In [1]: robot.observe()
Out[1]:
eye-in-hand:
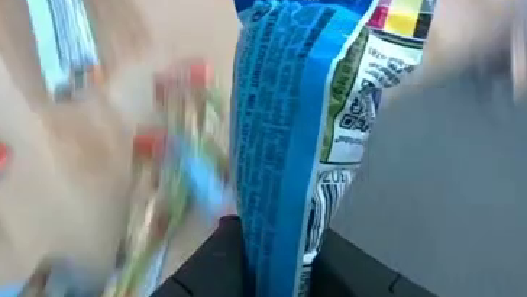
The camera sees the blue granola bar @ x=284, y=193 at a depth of 8 cm.
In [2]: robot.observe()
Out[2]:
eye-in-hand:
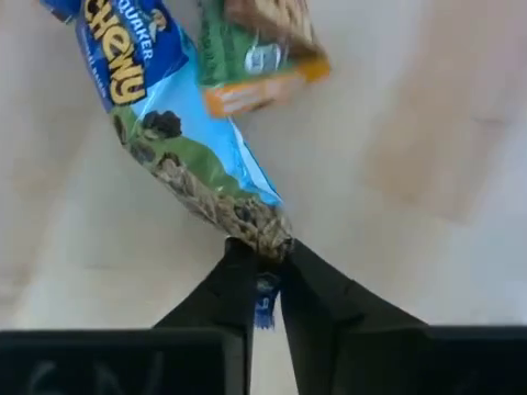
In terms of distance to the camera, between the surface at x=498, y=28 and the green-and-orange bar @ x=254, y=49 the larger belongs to the surface at x=498, y=28.
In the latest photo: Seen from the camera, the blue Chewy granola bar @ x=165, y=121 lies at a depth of 10 cm.
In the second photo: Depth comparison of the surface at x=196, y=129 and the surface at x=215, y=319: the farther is the surface at x=196, y=129.
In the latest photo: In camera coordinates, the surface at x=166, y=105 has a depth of 10 cm.
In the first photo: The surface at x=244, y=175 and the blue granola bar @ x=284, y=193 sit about 1 cm from each other.
